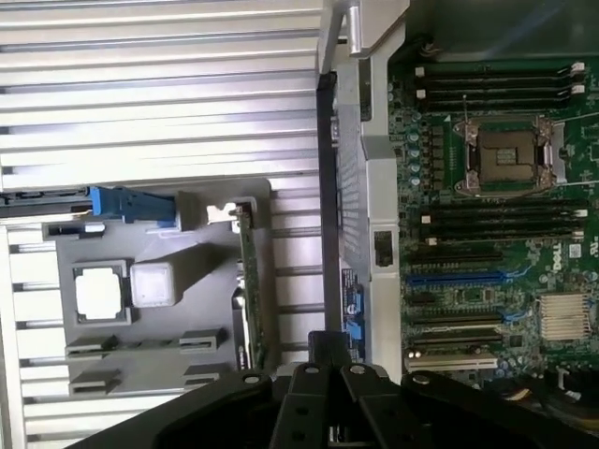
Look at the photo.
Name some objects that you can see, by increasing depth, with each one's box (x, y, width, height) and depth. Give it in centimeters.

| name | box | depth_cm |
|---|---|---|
| white plastic block | [131, 262, 49, 46] | 22.9 |
| blue plastic part | [354, 285, 9, 29] | 23.3 |
| blue plastic part | [89, 186, 87, 41] | 24.2 |
| blue plastic part | [345, 320, 17, 20] | 24.5 |
| green motherboard | [388, 58, 211, 330] | 35.0 |
| blue plastic part | [406, 271, 103, 16] | 35.0 |
| silver heatsink | [540, 293, 51, 48] | 35.0 |

